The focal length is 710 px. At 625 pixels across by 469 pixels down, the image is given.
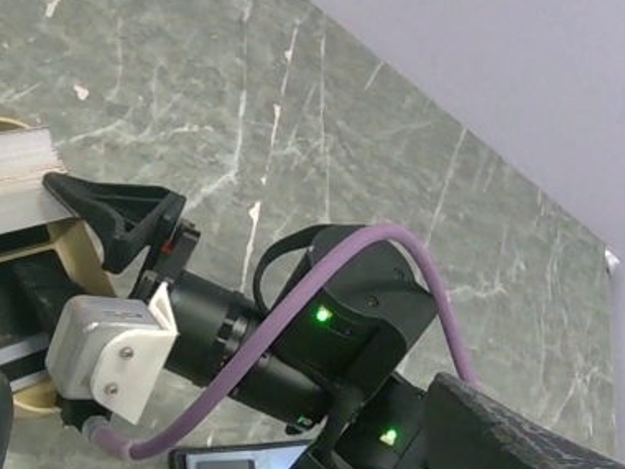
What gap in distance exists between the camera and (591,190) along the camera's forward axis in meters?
1.002

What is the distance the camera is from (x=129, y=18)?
61.1cm

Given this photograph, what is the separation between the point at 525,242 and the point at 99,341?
73.8 cm

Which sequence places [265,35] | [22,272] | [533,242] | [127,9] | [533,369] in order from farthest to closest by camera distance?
[533,242]
[533,369]
[265,35]
[127,9]
[22,272]

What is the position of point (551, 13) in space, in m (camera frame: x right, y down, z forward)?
(0.244, -0.225, 0.781)

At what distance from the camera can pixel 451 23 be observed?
80.6 cm

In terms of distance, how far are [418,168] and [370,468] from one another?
0.512m

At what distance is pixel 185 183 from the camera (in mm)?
591

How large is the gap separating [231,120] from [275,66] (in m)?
0.100

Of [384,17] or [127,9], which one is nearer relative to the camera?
[127,9]

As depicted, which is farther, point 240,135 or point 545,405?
point 545,405

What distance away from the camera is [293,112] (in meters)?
0.715

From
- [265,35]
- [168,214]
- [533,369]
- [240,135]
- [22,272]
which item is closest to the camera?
[168,214]

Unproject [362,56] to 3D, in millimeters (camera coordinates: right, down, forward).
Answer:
(54, -197, 827)

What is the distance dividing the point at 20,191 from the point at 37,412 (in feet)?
0.439

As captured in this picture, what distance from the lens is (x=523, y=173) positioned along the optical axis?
98.9 centimetres

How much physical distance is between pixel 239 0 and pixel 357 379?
47.7cm

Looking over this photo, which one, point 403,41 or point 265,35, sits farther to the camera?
point 403,41

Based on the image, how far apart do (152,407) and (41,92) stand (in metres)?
0.249

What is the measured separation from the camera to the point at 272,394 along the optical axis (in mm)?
380

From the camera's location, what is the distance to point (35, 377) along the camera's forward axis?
439mm

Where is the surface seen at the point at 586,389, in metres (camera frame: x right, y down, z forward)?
(0.346, 0.198, 0.923)

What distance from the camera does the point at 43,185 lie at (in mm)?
420
